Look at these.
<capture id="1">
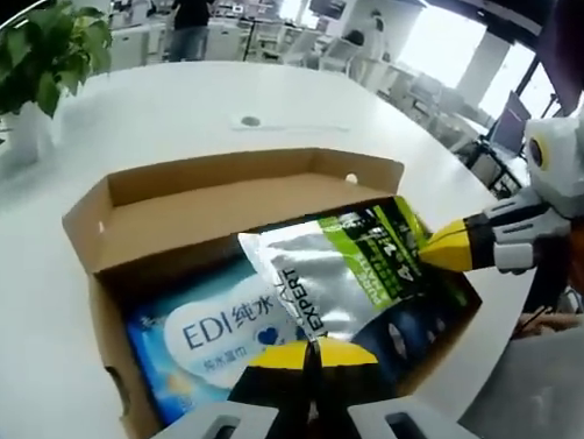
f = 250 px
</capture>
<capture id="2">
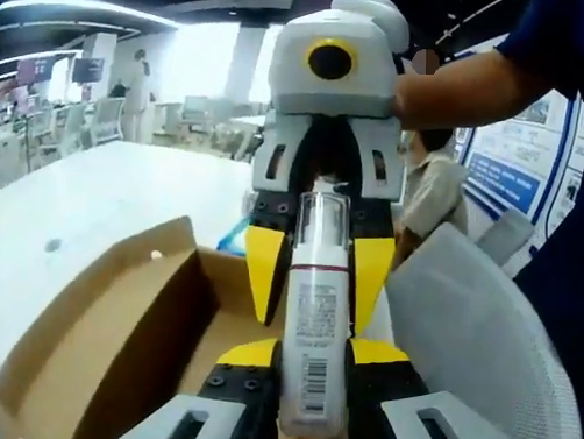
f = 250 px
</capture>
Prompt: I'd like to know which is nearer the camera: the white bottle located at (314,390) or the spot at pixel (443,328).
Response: The white bottle located at (314,390)

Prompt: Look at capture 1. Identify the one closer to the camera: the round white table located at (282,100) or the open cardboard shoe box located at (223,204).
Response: The open cardboard shoe box

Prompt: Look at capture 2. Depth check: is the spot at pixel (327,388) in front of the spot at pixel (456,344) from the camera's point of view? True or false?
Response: True

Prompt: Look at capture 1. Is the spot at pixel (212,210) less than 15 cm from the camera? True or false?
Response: False

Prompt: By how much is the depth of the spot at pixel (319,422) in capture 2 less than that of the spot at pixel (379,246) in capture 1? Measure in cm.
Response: 9.9 cm

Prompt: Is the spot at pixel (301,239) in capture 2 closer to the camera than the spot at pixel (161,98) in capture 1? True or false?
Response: True

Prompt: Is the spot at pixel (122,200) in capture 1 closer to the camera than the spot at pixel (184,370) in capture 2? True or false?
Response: False

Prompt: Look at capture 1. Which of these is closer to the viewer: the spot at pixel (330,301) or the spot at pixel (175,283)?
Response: The spot at pixel (330,301)

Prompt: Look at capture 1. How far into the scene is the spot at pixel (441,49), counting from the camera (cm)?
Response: 342.6 cm

